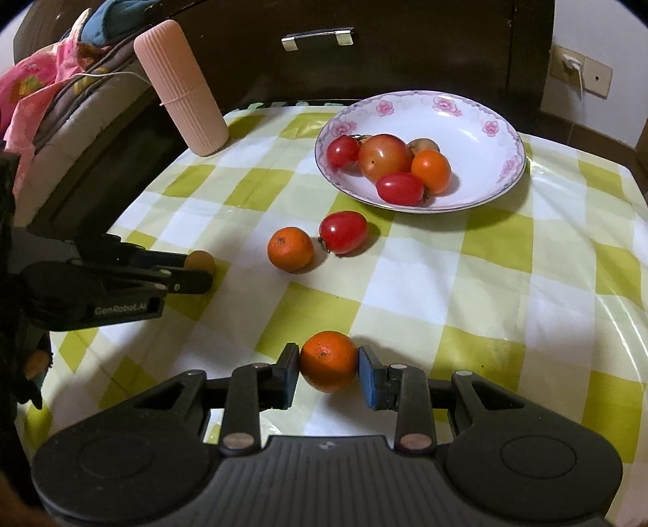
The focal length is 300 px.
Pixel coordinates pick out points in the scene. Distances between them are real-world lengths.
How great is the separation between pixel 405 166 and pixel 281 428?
0.675 ft

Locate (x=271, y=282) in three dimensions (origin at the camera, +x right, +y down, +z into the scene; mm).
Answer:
(-42, 0, 227)

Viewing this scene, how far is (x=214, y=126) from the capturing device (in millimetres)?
325

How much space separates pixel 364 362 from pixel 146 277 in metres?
0.13

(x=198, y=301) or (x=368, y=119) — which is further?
(x=368, y=119)

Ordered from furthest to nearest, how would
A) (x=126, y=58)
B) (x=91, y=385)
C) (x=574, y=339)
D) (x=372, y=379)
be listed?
(x=126, y=58) > (x=91, y=385) > (x=574, y=339) > (x=372, y=379)

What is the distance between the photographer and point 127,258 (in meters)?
0.20

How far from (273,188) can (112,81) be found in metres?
0.34

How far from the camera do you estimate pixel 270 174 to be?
297 millimetres

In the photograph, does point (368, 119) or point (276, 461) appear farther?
point (368, 119)

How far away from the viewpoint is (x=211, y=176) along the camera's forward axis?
32.2 centimetres

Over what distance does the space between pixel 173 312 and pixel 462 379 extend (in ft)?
0.74

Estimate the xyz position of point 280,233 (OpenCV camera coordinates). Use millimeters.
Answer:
(-34, -35, 216)

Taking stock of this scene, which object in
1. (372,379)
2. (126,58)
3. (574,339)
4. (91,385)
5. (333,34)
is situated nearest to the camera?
(372,379)

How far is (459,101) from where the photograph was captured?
0.827ft

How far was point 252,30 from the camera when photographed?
0.961 feet

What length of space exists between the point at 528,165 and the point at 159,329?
36.5 cm

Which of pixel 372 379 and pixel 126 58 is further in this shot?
pixel 126 58

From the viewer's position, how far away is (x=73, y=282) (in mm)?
115

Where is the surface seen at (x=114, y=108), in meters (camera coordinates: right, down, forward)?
(-0.325, -0.266, 0.320)

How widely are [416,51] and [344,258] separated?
27.4 centimetres

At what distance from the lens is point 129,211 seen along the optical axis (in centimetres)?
32.9

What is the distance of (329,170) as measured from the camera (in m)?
0.24
